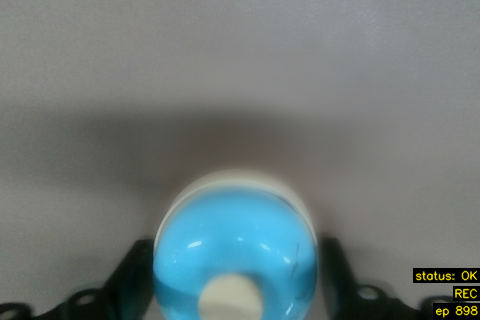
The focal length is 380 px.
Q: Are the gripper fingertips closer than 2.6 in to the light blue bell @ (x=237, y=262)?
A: yep
